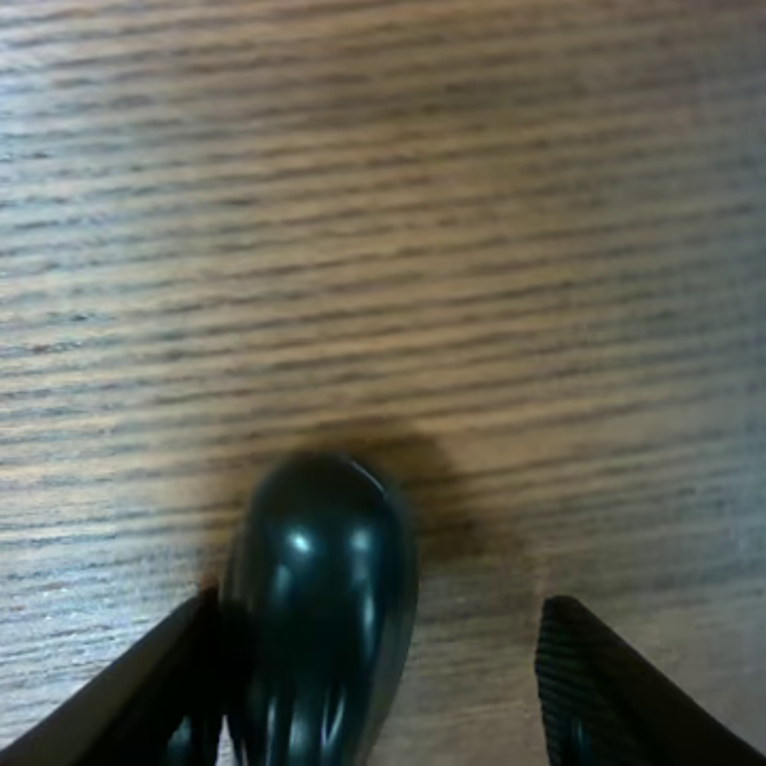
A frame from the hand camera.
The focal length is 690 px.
Right now, the rounded dark handle at x=320, y=586 is 0.02 m from the gripper tips.
